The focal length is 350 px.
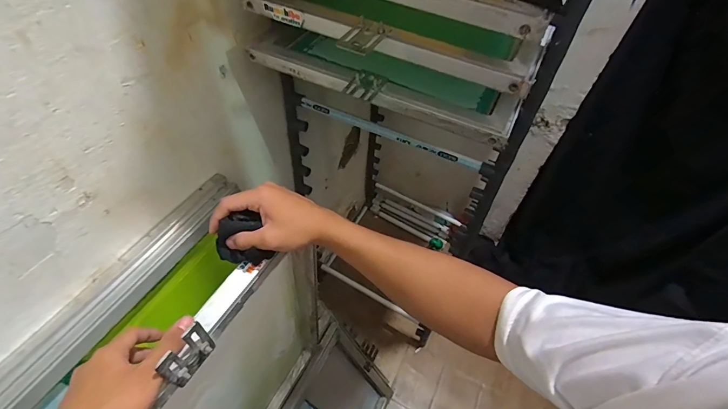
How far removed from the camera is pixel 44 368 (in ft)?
1.764

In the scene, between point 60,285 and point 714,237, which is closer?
point 60,285

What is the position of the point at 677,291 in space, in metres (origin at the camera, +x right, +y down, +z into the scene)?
(0.881, 0.245, 0.989)

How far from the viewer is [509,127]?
53.0 cm

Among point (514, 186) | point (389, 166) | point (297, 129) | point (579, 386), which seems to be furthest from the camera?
point (389, 166)

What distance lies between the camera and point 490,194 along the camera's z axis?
2.563 ft

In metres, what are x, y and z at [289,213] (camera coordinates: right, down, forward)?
(-0.086, 0.010, 0.409)

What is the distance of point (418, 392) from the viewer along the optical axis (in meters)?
1.340

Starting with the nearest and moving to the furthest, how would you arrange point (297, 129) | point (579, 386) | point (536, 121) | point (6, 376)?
point (579, 386) < point (6, 376) < point (297, 129) < point (536, 121)

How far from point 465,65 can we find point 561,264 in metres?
1.244

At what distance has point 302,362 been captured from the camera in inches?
37.18

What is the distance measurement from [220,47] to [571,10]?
567mm

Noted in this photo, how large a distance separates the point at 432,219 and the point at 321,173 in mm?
720

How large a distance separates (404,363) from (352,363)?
0.328 meters

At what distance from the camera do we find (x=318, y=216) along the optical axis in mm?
419

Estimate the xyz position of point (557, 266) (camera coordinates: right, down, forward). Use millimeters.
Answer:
(799, 258, 1452)

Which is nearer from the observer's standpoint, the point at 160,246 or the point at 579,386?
the point at 579,386

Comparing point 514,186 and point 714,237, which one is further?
point 514,186

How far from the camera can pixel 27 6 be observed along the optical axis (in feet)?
1.257

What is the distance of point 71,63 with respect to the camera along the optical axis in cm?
44.3

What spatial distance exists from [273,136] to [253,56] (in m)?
0.299

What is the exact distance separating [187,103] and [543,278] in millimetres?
1521

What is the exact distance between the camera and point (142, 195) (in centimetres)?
61.1
